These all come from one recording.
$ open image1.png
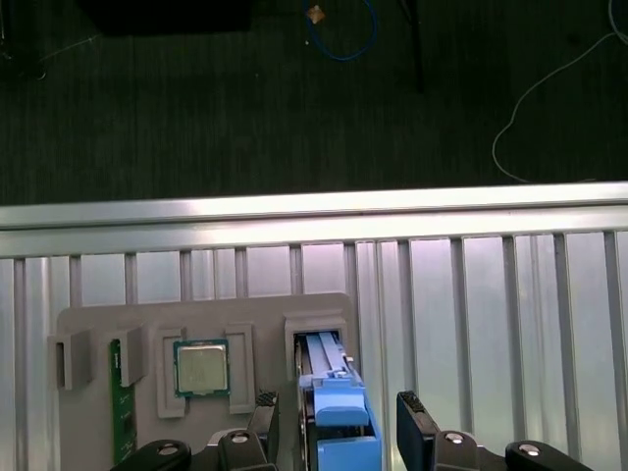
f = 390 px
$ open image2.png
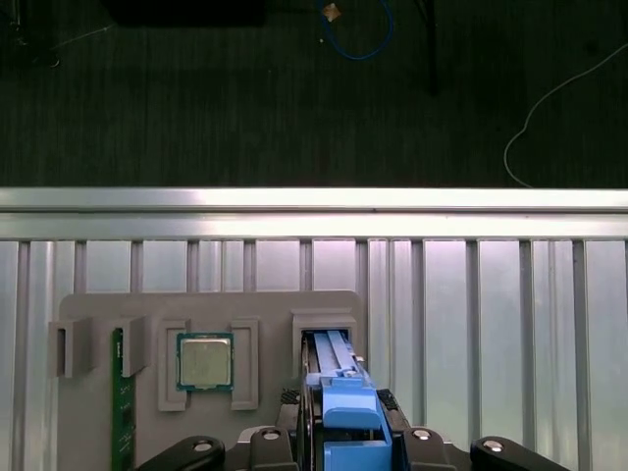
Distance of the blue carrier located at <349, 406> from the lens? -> 125mm
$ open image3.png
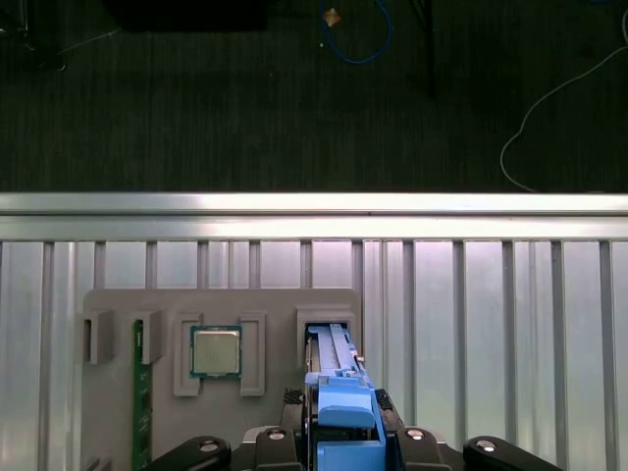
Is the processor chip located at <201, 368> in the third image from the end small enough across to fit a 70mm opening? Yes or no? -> Yes
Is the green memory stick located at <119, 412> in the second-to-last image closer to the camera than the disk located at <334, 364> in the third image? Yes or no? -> No
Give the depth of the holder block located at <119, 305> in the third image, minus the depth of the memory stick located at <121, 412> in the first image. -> 37mm
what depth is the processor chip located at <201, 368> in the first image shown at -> 256mm
